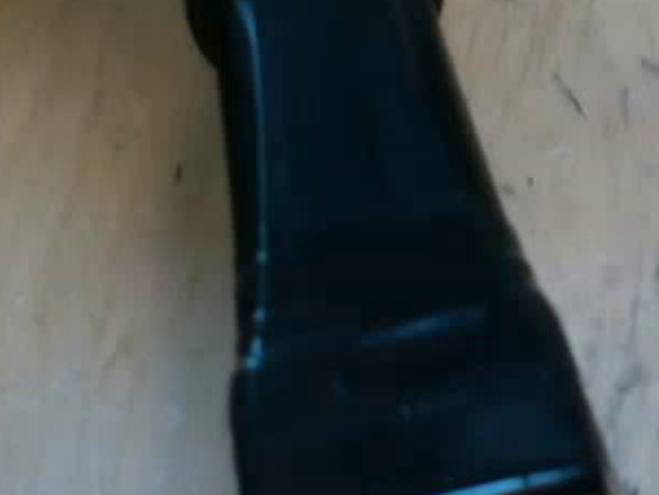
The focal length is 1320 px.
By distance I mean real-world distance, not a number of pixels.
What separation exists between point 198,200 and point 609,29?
0.10 m

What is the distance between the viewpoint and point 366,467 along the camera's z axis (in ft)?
0.31

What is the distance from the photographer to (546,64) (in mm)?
290

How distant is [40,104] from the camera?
0.30 meters

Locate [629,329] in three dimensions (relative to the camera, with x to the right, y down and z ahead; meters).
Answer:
(0.059, 0.016, 0.258)

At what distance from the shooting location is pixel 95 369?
0.26 metres

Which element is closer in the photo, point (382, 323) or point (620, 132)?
point (382, 323)

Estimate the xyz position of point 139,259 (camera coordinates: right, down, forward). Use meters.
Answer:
(-0.038, 0.003, 0.275)

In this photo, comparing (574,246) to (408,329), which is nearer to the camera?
(408,329)

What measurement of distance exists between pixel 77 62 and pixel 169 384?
0.08 metres

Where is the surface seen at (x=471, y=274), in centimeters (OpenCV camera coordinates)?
(1.1, 0.2, 10.4)

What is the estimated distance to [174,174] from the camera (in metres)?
0.28

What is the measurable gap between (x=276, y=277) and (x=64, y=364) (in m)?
0.17

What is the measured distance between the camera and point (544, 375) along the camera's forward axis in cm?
9.7

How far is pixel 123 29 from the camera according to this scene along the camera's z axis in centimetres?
30.4

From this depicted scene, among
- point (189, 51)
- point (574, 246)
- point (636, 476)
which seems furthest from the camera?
point (189, 51)

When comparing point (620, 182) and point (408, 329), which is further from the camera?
point (620, 182)

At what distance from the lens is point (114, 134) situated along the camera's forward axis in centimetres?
29.0

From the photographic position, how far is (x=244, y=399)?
0.327 ft

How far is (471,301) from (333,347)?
1.1cm

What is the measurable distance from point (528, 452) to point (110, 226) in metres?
0.20

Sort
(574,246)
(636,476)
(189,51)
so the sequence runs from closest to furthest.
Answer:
(636,476) < (574,246) < (189,51)
